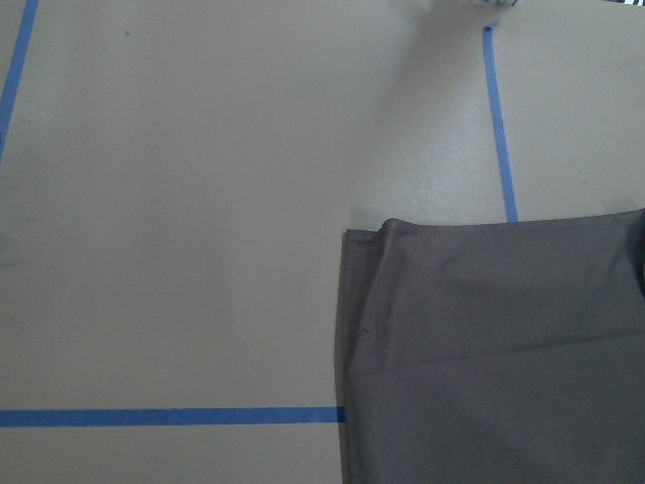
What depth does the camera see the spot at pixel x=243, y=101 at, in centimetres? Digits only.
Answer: 38.3
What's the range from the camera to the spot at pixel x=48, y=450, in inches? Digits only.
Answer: 11.3
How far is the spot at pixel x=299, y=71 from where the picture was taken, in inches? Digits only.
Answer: 15.8
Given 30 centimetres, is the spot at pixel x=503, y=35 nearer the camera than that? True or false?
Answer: False.
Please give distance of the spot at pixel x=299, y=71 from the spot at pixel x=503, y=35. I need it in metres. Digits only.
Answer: 0.205
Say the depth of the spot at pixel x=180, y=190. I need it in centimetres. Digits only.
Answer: 35.1
